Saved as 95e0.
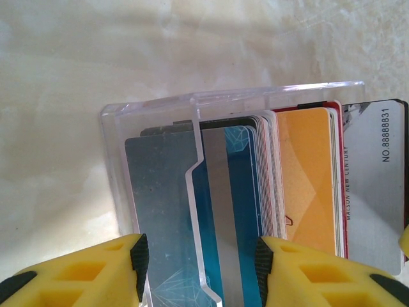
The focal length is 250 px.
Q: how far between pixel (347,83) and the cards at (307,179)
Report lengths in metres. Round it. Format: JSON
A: {"estimate_m": 0.21}
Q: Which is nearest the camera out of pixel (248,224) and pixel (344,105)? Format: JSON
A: {"estimate": "pixel (248,224)"}
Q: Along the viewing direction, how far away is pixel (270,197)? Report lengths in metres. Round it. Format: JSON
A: {"estimate_m": 0.10}
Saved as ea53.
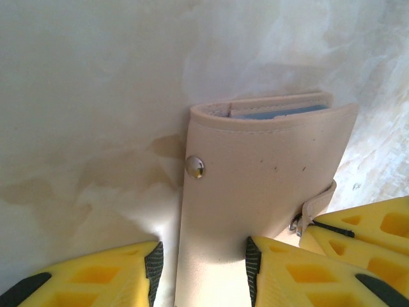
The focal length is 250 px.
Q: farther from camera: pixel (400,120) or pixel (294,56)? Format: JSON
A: {"estimate": "pixel (400,120)"}
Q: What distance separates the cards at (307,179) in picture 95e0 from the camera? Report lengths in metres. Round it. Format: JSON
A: {"estimate_m": 0.11}
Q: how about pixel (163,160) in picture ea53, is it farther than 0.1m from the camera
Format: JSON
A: {"estimate": false}
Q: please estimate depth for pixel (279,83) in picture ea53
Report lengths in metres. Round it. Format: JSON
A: {"estimate_m": 0.09}
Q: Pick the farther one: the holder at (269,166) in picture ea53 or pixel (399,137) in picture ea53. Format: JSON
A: {"estimate": "pixel (399,137) in picture ea53"}
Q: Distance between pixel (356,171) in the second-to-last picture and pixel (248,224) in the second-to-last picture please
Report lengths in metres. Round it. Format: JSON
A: {"estimate_m": 0.07}
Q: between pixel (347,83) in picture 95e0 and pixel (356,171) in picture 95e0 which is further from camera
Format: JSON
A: {"estimate": "pixel (347,83) in picture 95e0"}
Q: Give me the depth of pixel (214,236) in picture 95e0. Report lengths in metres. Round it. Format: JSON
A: {"estimate_m": 0.10}
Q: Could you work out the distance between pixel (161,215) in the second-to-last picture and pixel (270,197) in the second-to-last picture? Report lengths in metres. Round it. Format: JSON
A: {"estimate_m": 0.05}
